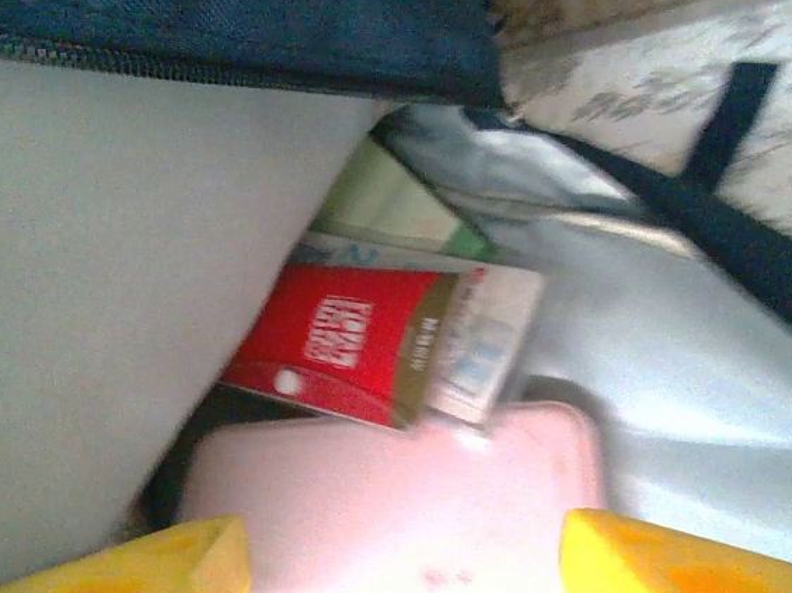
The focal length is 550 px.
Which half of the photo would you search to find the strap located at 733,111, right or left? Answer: right
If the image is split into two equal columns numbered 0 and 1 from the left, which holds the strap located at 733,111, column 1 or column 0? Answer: column 1
